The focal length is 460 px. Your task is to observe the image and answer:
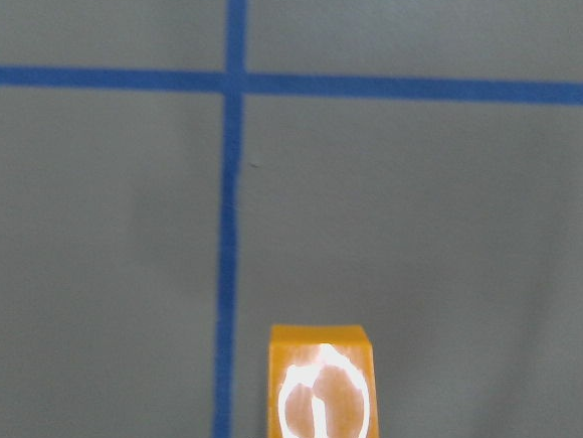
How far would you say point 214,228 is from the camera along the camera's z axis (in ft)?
0.744

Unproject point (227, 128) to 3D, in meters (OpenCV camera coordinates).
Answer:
(-0.031, -0.044, 0.224)

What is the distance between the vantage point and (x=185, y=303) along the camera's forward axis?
0.753 feet

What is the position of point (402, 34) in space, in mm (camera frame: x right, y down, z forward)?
(51, -85, 216)

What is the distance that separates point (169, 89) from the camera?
0.737 ft

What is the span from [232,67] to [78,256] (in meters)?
0.121

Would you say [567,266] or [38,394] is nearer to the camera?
[567,266]

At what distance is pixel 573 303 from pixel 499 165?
0.237 ft

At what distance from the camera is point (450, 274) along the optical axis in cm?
22.0

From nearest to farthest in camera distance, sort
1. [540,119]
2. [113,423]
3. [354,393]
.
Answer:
[354,393] < [540,119] < [113,423]

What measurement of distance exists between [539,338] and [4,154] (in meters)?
0.276

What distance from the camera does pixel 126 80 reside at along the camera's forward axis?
22.6cm

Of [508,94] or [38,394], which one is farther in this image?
[38,394]

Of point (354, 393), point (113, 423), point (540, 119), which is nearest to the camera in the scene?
point (354, 393)

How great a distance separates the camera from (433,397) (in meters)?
0.223

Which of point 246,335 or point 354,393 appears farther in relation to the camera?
point 246,335

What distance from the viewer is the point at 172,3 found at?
0.222 meters

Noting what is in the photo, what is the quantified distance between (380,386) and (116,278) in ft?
0.460

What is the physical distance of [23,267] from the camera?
0.769 feet

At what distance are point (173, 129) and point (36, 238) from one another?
0.090m

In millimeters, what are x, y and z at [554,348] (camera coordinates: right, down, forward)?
(122, 60, 218)

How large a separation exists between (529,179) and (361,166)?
76 mm

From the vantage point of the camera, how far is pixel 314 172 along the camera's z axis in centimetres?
22.2
